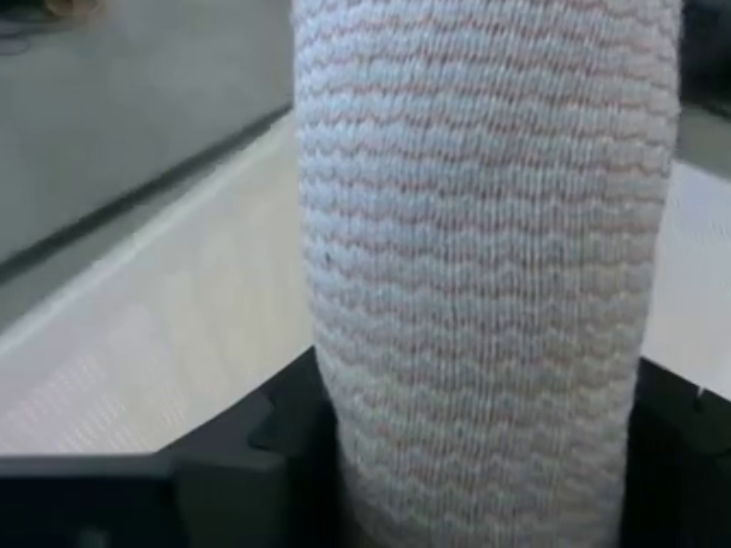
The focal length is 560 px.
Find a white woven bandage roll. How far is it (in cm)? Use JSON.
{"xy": [485, 225], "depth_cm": 5.9}
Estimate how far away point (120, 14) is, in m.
2.471
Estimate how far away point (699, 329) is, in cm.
35.4
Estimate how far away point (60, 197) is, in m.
1.678
